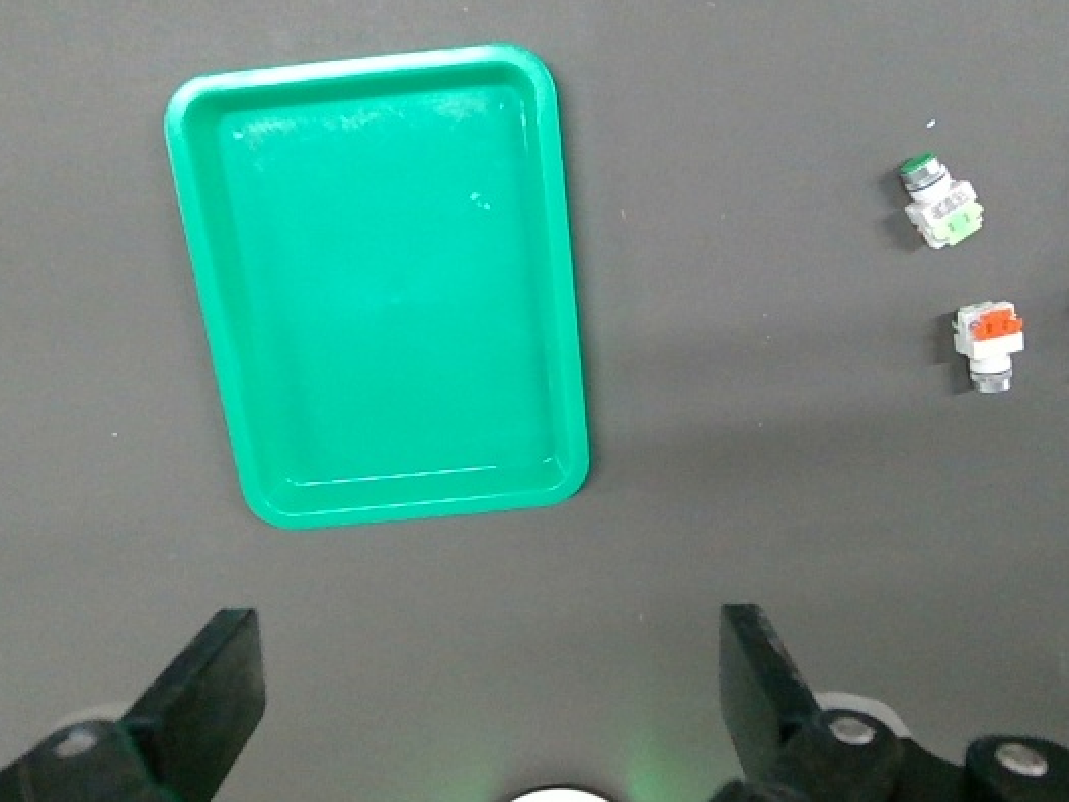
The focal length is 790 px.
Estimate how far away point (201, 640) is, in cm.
13.6
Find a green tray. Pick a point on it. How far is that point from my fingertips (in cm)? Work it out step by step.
Where the fingertips would meet: at (493, 657), depth ≈ 16.4 cm
Green tray: at (385, 280), depth ≈ 57.5 cm
Ahead = object depth − fingertip depth = 57.5 − 16.4 = 41.1 cm
Right of the fingertips ≈ -10.5 cm
Down from the fingertips ≈ -12.1 cm
Total distance = √(ahead² + right² + down²) = √(41.1² + (-10.5)² + (-12.1)²) = 44.1 cm
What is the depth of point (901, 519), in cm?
63.5
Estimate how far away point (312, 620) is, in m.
0.652
